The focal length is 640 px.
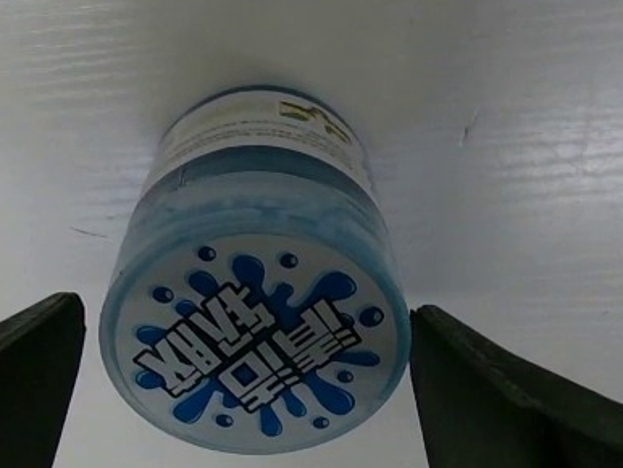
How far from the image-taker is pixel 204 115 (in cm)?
16.0

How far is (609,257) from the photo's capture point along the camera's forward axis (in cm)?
20.5

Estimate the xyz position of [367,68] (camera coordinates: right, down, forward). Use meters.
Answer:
(0.014, -0.044, 0.169)

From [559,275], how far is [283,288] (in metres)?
0.122

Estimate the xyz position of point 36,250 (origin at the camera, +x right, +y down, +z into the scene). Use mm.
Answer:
(-87, 5, 194)

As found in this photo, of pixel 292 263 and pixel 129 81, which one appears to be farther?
pixel 129 81

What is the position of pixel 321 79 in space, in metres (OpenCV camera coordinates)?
(0.003, -0.041, 0.170)

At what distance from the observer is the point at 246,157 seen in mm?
132

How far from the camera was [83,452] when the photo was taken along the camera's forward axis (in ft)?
0.801

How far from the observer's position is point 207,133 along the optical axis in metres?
0.148

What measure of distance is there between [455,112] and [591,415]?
0.361ft

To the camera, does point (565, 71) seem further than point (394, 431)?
No

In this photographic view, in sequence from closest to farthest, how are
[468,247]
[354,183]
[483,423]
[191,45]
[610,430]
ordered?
[610,430]
[483,423]
[354,183]
[191,45]
[468,247]

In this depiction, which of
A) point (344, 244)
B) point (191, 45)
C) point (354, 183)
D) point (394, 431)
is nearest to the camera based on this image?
point (344, 244)

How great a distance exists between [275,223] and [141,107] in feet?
0.250

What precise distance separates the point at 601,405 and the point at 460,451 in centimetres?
2.8

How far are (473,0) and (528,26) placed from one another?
16 millimetres

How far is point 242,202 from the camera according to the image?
0.118 meters

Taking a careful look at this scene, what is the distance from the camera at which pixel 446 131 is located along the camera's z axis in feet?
0.590

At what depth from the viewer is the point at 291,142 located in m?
0.140

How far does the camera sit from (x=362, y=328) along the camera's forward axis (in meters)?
0.127

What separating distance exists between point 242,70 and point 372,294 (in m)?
0.077

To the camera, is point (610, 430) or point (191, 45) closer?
point (610, 430)
